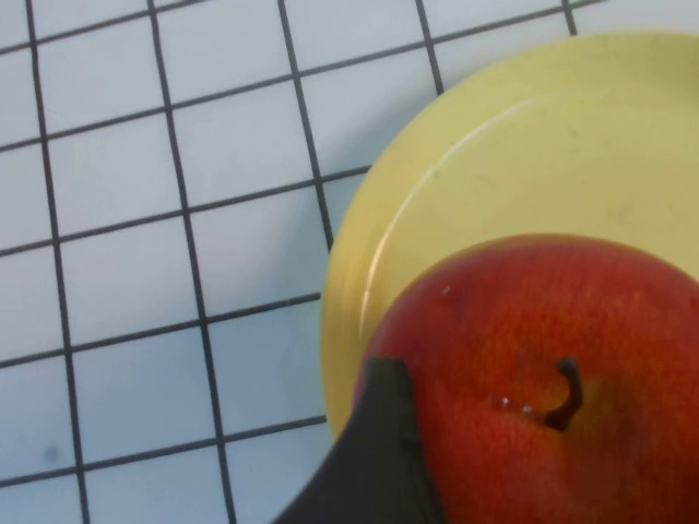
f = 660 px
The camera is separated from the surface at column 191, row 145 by 25.1 centimeters.
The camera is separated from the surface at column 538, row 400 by 9.5 centimeters.
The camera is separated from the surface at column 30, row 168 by 25.9 centimeters.
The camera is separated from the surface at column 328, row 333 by 20.9 centimeters.
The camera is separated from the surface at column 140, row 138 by 25.5 centimeters.
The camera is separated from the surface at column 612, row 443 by 9.2 centimeters.
